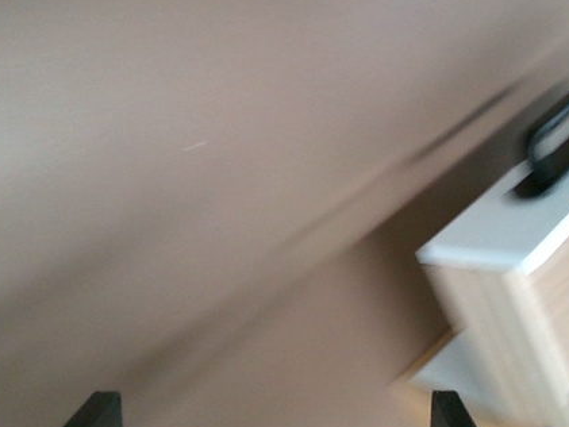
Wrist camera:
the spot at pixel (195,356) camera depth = 382 millimetres
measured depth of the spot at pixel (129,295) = 357 millimetres
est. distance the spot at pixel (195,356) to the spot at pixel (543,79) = 451 millimetres
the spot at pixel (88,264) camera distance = 344 millimetres
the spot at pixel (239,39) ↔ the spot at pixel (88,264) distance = 189 millimetres
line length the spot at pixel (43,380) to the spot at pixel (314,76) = 287 millimetres
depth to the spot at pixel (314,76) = 414 millimetres
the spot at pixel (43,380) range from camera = 336 millimetres
